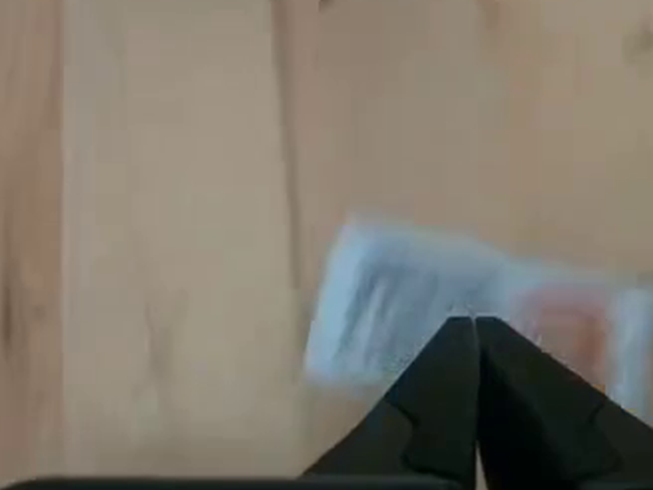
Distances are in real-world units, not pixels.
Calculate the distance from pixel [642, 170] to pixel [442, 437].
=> 0.083 m.
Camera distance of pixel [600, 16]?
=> 0.130 m.
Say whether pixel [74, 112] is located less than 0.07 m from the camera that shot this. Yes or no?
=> No.
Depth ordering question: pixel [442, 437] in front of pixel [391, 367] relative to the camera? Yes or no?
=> Yes.
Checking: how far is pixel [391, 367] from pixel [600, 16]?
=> 0.085 m.
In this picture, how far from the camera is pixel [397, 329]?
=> 0.119 m.
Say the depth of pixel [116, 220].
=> 0.131 m.
